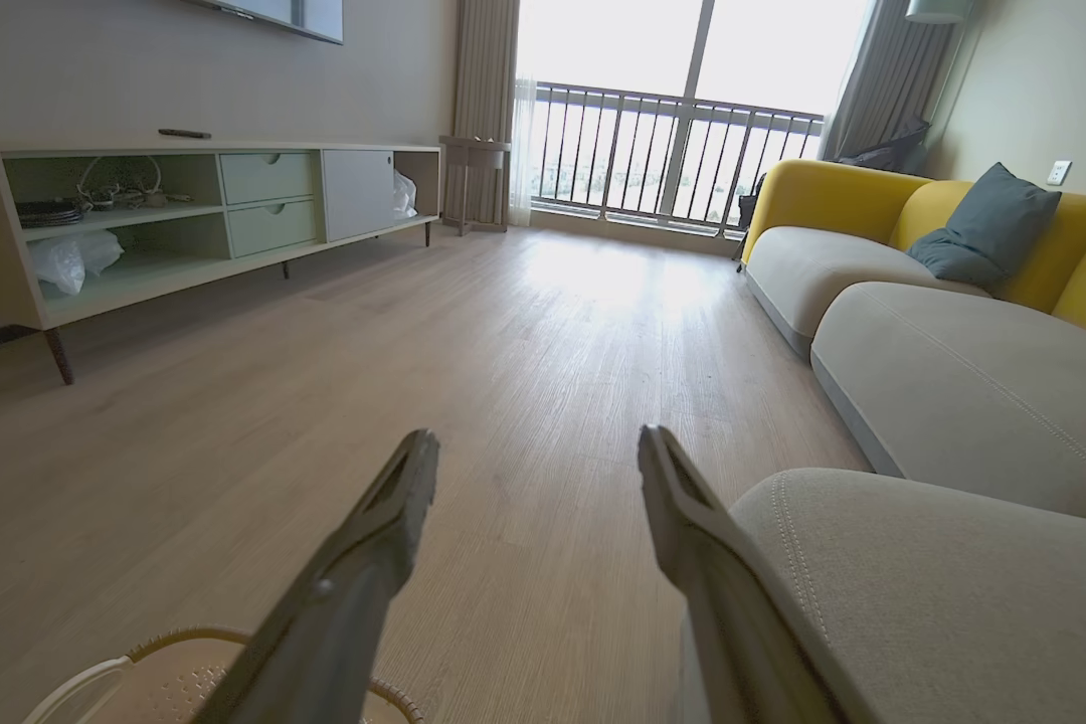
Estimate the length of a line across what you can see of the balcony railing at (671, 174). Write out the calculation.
Real size ≈ 80.4 cm
Edges: (665, 225), (680, 99)
Size in the image = √((680 - 665)² + (225 - 99)²) = 127 px
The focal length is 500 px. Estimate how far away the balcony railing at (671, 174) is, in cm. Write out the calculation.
Distance from the camera = focal length × real size / size in the image = 500 × 80.4 / 127 = 316.5 cm
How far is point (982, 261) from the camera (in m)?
1.400
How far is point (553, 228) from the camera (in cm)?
354.3
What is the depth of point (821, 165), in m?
2.299
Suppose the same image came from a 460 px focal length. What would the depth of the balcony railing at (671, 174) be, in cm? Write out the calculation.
Distance from the camera = focal length × real size / size in the image = 460 × 80.4 / 127 = 291.2 cm
